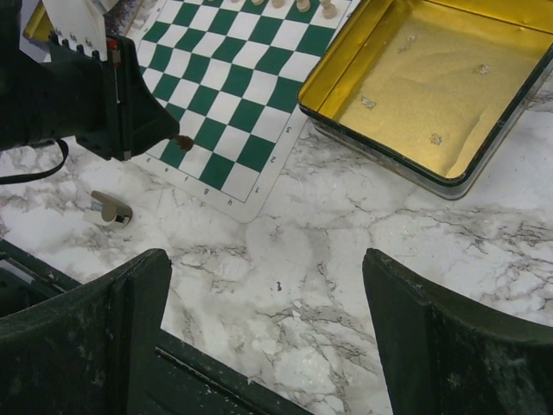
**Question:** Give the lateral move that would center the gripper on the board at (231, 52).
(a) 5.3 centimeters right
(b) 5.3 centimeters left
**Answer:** b

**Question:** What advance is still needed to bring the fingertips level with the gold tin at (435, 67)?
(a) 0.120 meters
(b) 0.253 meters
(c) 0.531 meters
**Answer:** b

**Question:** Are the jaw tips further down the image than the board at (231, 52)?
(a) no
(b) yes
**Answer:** b

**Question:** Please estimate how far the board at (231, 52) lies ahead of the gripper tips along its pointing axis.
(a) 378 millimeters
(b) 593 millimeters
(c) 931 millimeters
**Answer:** a

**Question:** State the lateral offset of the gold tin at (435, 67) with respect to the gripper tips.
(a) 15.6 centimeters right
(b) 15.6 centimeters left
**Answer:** a

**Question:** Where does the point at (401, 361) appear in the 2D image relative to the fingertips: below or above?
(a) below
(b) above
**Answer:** a

